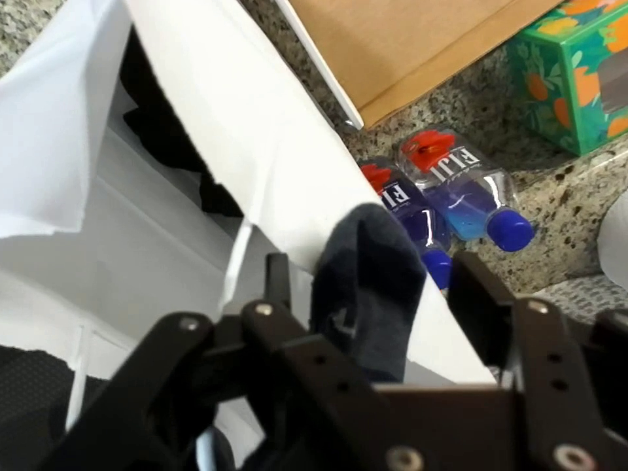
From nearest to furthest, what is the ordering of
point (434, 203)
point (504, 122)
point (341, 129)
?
1. point (434, 203)
2. point (341, 129)
3. point (504, 122)

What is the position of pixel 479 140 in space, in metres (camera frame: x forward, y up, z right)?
(0.546, 0.106, 0.183)

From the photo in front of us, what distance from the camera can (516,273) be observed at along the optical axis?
50.8cm

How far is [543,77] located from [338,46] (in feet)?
0.631

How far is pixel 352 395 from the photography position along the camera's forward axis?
87 millimetres

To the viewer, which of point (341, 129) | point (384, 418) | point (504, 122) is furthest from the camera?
point (504, 122)

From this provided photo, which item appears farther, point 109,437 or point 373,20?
point 373,20

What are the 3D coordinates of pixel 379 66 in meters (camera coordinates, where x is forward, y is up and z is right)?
(0.470, 0.164, 0.063)

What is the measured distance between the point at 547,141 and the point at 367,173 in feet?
0.654

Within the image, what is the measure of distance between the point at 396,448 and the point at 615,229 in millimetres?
492

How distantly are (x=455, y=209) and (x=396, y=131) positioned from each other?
0.127 m

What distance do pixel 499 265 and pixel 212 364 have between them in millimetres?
439

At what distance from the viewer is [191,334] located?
11.0 centimetres

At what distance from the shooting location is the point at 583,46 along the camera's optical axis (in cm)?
41.4

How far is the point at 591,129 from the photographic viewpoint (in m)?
0.458

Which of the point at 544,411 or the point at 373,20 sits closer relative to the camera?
the point at 544,411

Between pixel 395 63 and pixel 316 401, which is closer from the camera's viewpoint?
pixel 316 401

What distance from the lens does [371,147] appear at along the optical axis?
519 mm

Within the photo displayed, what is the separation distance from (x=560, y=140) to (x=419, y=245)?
0.199 m

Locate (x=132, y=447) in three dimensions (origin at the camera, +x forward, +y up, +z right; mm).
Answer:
(79, -36, -31)

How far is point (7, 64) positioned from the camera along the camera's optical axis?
1.310 feet

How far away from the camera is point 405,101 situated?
46.3 cm

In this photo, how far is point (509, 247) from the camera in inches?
15.61
